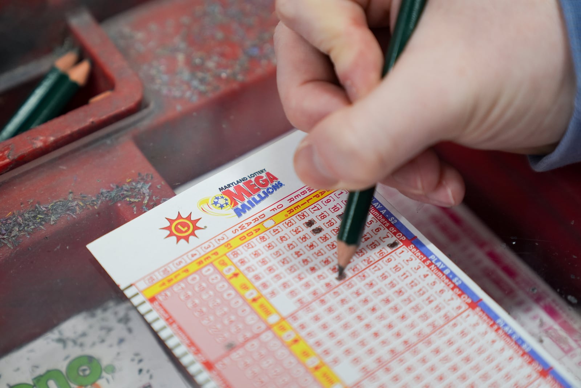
For my lab report, what is the width of the green pencil @ (61, 94)?
0.7 centimetres

